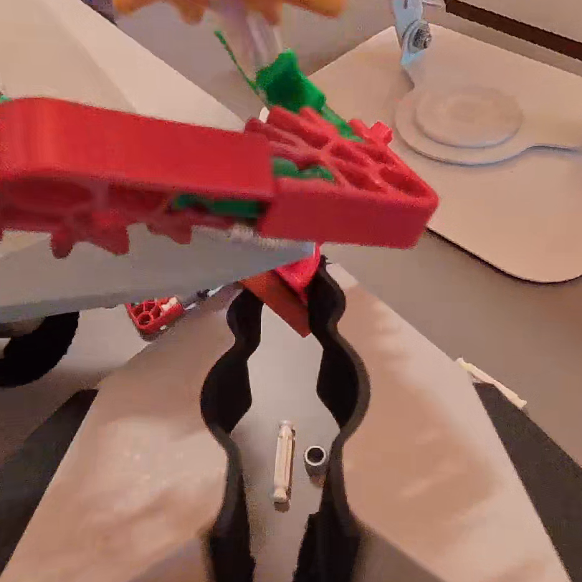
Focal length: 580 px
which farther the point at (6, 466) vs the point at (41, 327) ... the point at (41, 327)
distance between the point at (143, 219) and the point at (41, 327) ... 83 mm
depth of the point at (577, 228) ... 295 mm
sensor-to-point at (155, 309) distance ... 280 mm
